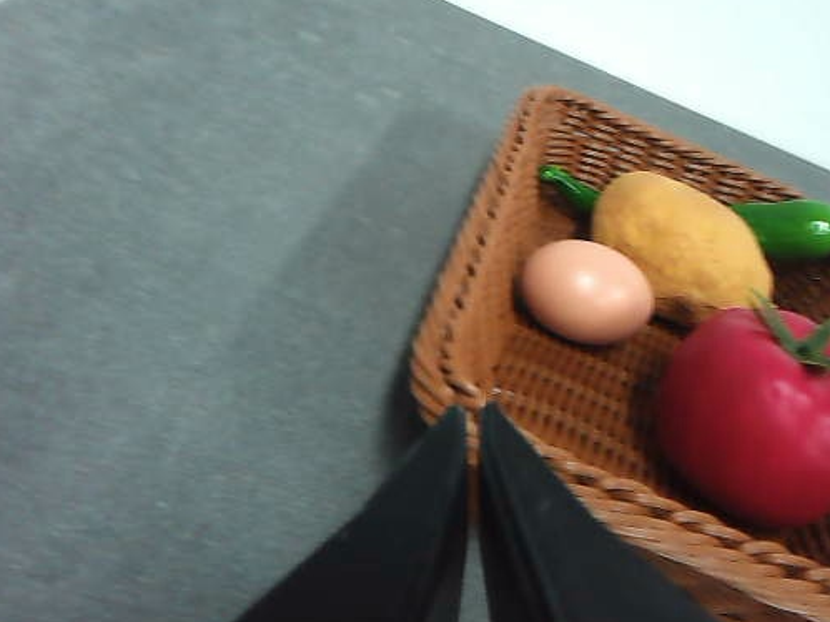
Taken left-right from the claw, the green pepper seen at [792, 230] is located 16.4 centimeters to the right.
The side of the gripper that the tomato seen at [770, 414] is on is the right.
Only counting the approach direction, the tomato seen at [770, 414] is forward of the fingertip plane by 10.6 centimeters.
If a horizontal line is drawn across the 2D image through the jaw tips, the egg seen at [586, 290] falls above it.
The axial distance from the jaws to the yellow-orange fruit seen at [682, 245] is 21.5 centimeters.
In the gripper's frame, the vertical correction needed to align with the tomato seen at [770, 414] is 6.6 centimeters down.
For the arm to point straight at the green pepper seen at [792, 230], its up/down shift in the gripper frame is 5.9 centimeters down.
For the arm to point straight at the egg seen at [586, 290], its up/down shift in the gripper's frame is 5.5 centimeters down.
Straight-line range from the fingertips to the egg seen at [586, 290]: 19.4 centimeters.
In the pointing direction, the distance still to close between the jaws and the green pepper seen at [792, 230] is 26.5 centimeters.
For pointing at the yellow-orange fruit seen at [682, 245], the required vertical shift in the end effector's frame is down.
